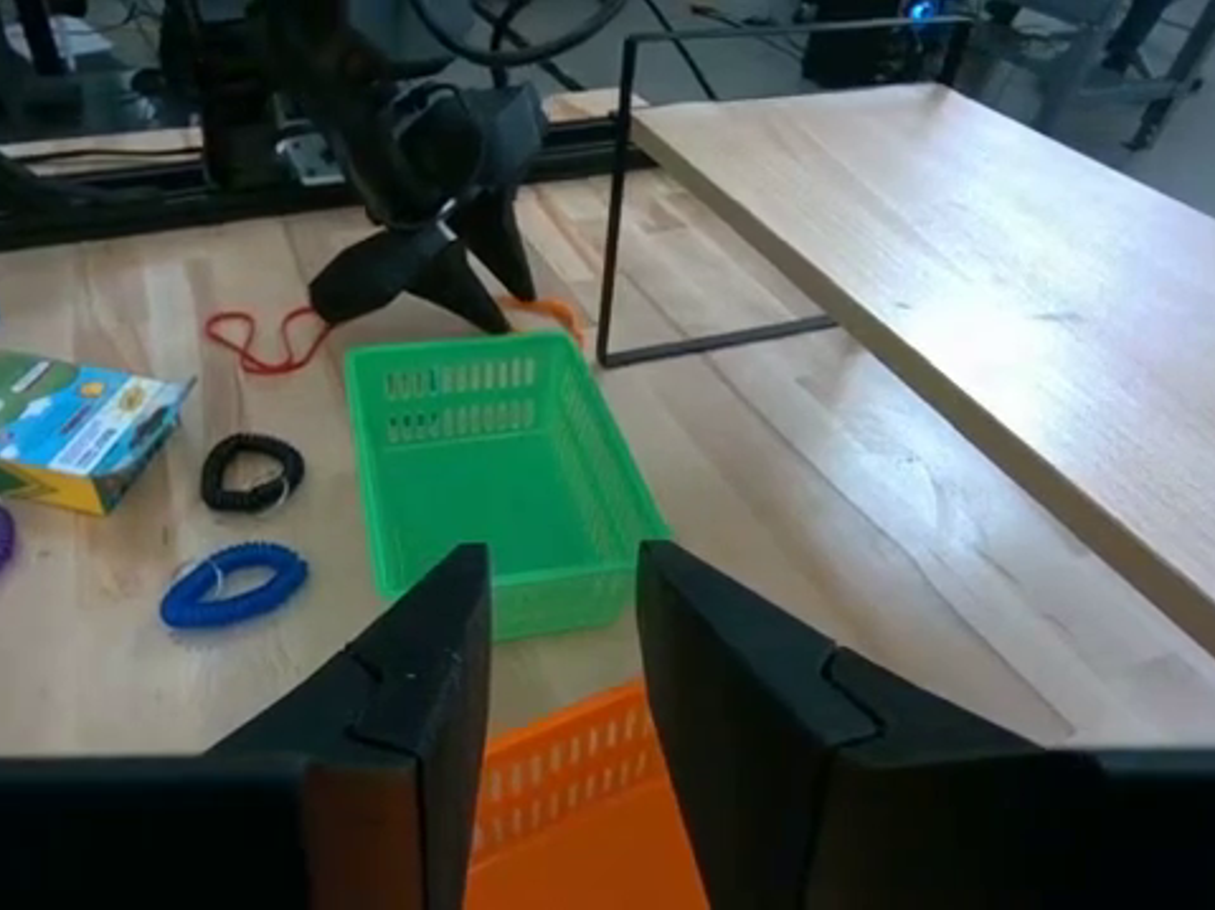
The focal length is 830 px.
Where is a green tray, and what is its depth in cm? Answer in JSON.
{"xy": [485, 480], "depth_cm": 41.5}
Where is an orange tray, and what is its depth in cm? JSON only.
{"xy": [546, 784], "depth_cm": 26.6}
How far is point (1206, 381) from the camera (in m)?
0.257
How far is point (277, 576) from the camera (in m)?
0.355
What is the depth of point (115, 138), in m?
0.683
